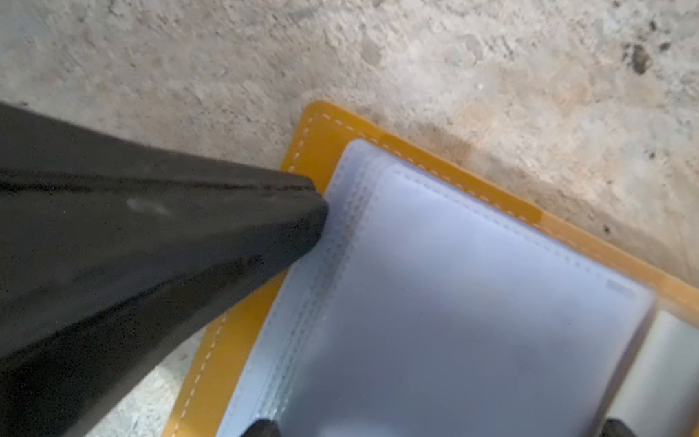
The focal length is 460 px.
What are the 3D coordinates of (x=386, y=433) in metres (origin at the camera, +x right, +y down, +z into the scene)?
(0.009, 0.042, 0.100)

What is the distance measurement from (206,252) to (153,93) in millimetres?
60

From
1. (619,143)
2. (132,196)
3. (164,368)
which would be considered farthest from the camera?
(164,368)

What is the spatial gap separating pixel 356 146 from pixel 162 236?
4.4cm

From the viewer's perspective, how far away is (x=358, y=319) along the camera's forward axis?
0.331 feet

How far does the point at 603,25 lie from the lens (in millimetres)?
91

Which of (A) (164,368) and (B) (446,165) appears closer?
(B) (446,165)

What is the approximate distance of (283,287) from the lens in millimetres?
110

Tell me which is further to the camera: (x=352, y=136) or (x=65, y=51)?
(x=65, y=51)

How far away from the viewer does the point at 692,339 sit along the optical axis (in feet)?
0.284

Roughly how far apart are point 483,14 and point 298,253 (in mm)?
64

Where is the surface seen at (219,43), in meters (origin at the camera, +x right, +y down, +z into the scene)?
(-0.030, -0.040, 0.116)

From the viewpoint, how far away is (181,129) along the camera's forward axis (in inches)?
4.74

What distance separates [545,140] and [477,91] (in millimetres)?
19

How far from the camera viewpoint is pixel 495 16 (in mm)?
98

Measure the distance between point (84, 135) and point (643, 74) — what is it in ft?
0.342

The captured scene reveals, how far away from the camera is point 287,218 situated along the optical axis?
3.55 inches

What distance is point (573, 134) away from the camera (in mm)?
95

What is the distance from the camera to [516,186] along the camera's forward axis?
9.9 cm

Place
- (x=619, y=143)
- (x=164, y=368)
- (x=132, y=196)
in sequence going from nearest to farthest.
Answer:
(x=132, y=196) → (x=619, y=143) → (x=164, y=368)

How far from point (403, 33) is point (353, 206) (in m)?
0.039

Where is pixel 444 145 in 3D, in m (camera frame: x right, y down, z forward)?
(0.022, -0.015, 0.103)
